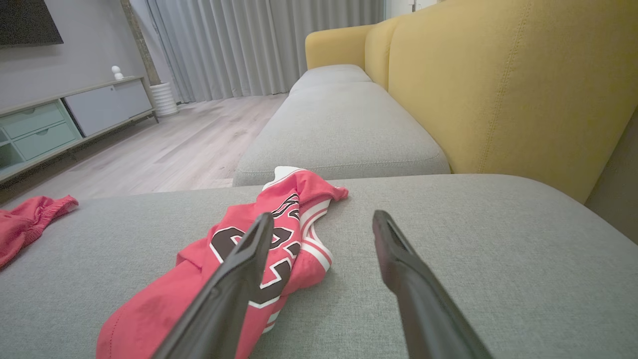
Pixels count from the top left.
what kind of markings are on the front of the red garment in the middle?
it has big black lettering or numbers outlined in white.

Tell me the distance from the viewpoint to the yellow backrest @ <498, 84>. Use feet.
approx. 1.5 feet

How far from the camera would you say point <115, 15> is? Use feet.
approx. 8.2 feet

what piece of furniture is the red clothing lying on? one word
sofa

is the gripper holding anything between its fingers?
no, it's empty

